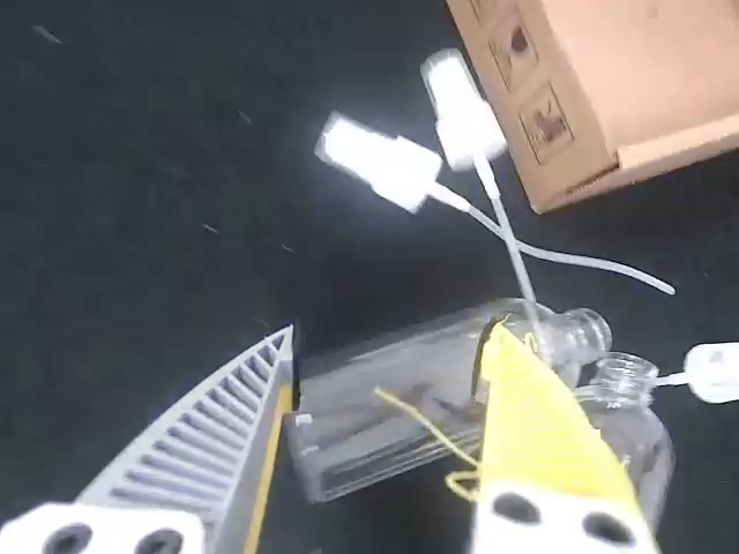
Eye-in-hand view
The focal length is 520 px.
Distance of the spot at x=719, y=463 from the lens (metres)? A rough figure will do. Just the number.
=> 0.22
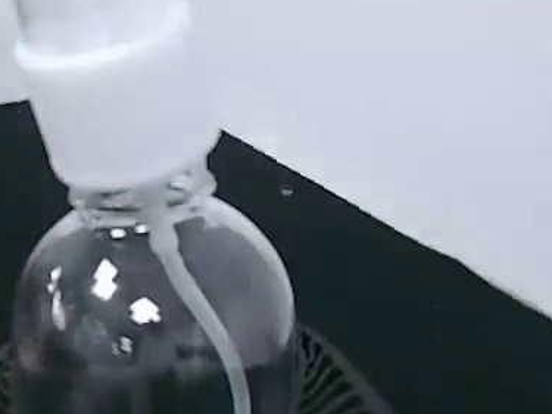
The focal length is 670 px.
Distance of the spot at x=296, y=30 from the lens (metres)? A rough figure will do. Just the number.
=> 0.44
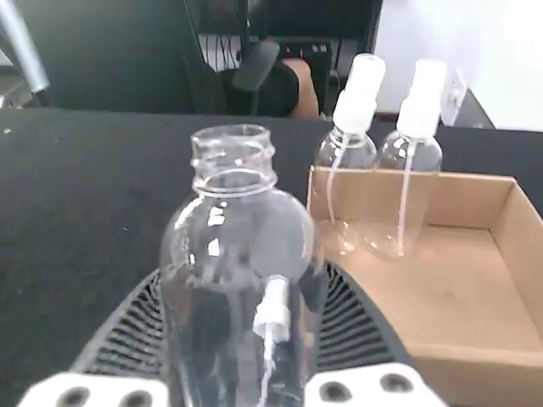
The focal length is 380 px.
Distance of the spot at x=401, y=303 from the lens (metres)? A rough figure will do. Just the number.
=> 0.26
